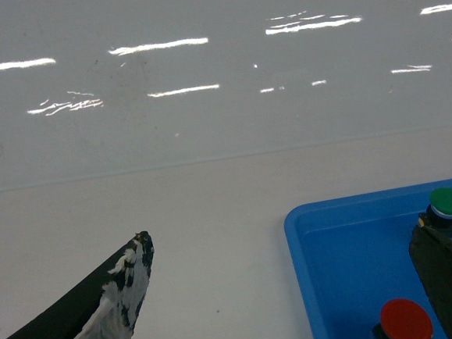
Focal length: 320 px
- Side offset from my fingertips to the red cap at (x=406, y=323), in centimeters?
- 10.5 cm right
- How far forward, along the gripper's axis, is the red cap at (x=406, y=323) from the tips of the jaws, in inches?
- 2.8 in
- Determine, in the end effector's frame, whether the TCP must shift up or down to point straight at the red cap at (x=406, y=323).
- down
